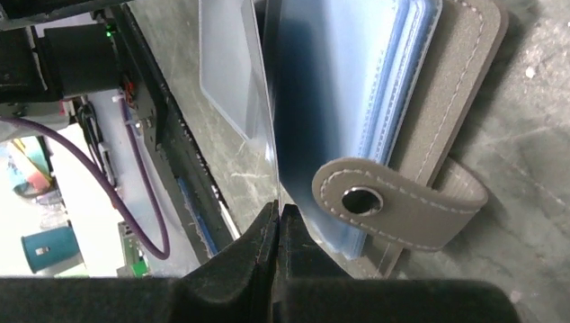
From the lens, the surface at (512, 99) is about 8.8cm away.
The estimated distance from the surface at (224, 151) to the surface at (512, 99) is 18.7cm.
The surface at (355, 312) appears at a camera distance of 3.1cm.
